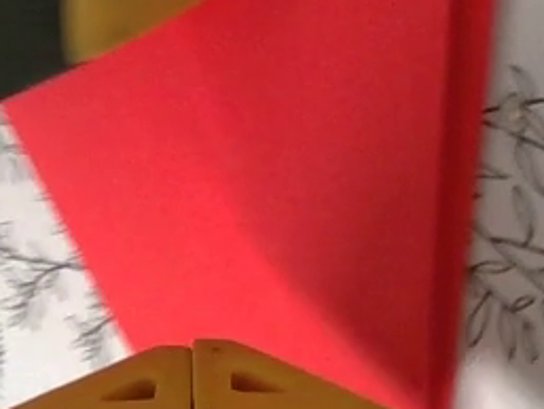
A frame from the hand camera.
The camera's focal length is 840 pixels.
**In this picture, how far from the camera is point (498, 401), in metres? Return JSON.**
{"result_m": 0.105}

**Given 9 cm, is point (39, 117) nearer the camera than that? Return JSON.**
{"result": false}

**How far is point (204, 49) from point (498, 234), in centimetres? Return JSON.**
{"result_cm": 4.5}

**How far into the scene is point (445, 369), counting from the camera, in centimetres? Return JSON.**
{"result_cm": 10.8}

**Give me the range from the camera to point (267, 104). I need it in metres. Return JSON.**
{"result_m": 0.111}

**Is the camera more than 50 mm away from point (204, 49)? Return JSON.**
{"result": true}

